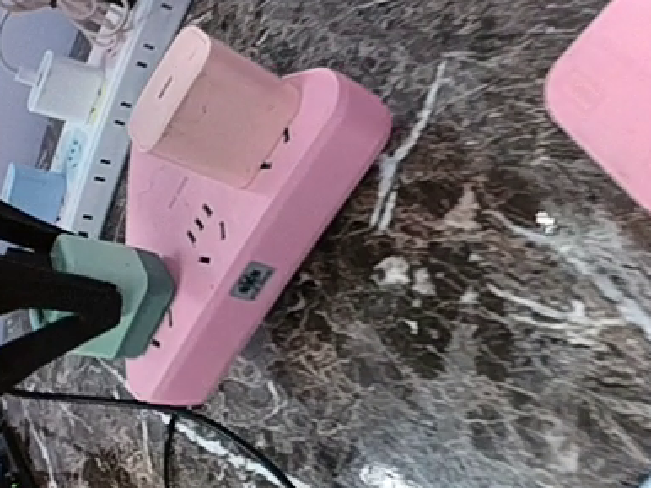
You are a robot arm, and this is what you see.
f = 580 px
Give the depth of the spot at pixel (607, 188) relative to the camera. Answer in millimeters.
About 162 millimeters
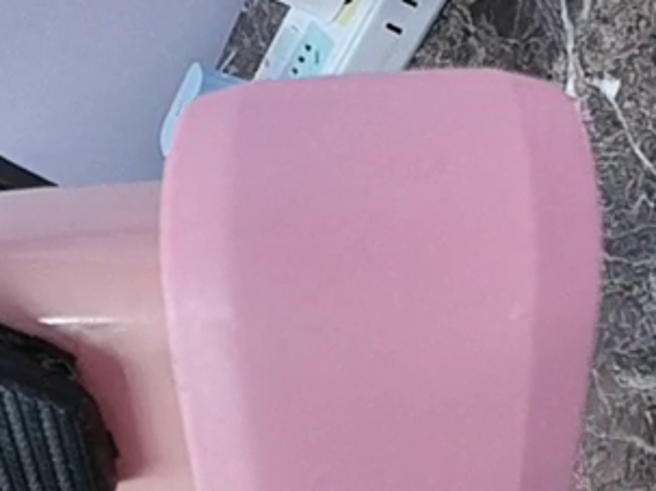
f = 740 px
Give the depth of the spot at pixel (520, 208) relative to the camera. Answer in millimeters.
About 48 millimeters
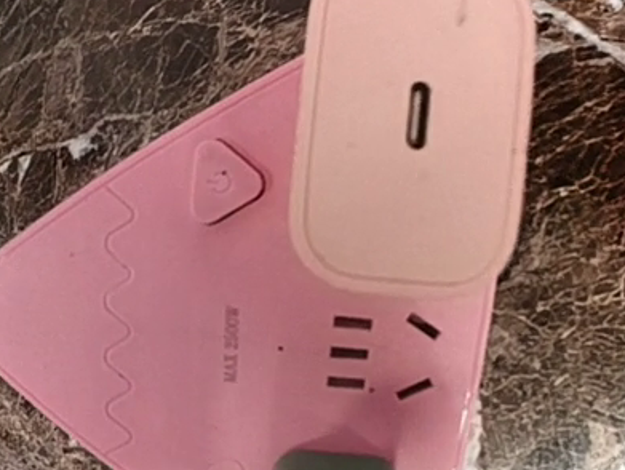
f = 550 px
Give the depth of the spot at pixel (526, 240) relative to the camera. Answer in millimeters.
About 132 millimeters
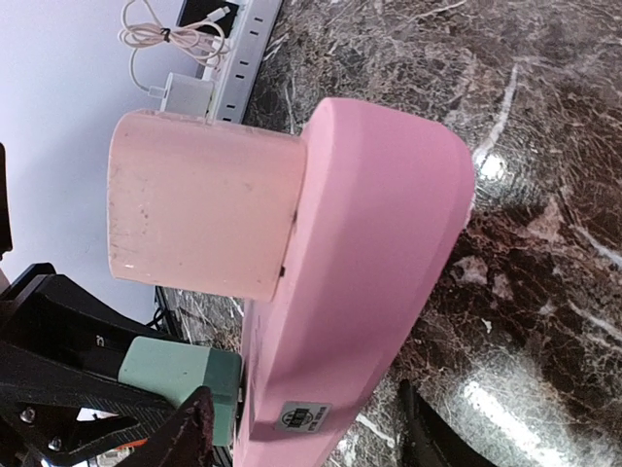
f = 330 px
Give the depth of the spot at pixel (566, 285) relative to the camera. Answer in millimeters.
About 87 millimeters
